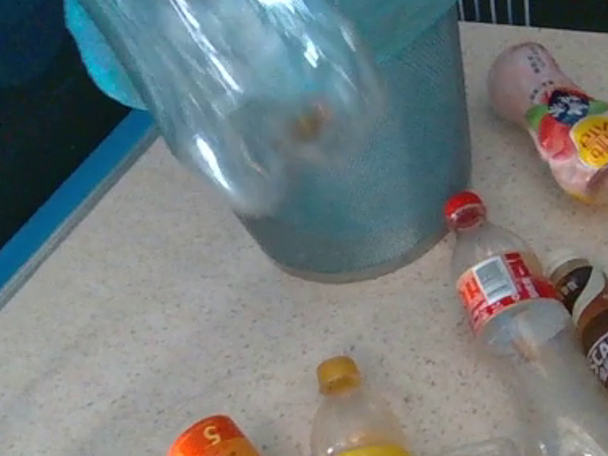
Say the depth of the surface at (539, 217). It's roughly 21.2 in from the lens.
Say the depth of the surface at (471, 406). It's roughly 17.8 in from the lens.
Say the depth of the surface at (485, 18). It's roughly 28.6 in from the lens.
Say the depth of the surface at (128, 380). It's roughly 22.0 in from the lens.
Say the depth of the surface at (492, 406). It's roughly 17.6 in from the lens.
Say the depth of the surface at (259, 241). It's roughly 22.5 in from the lens.
